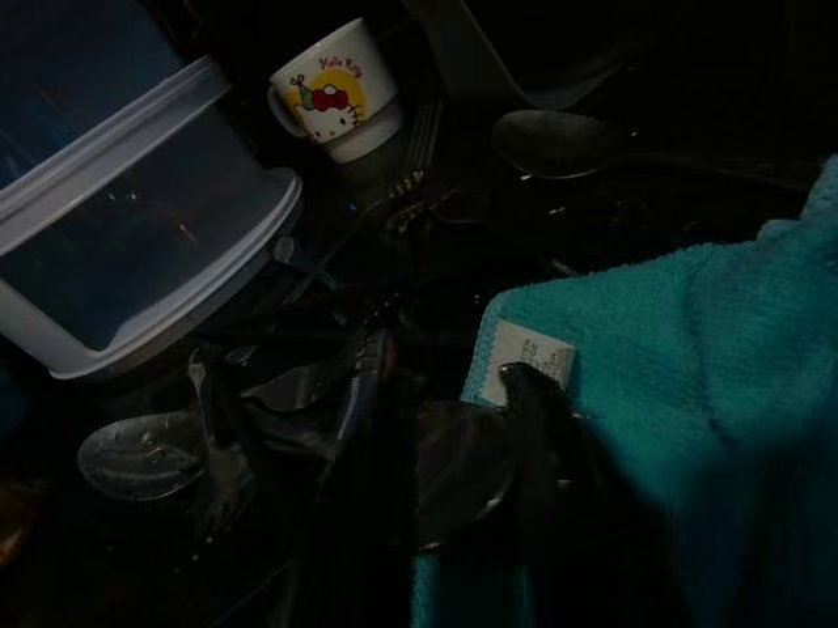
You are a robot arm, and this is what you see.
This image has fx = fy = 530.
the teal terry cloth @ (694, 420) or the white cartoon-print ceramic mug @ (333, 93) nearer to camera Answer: The teal terry cloth, I think.
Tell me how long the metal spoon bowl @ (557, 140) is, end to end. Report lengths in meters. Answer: Approximately 0.062 meters.
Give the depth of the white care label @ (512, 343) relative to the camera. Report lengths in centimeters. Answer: Looks like 14.0 centimeters.
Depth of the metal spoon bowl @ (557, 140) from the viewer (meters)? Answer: Roughly 0.241 meters.
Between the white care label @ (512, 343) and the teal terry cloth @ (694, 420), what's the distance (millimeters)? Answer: My estimate is 57 millimeters.
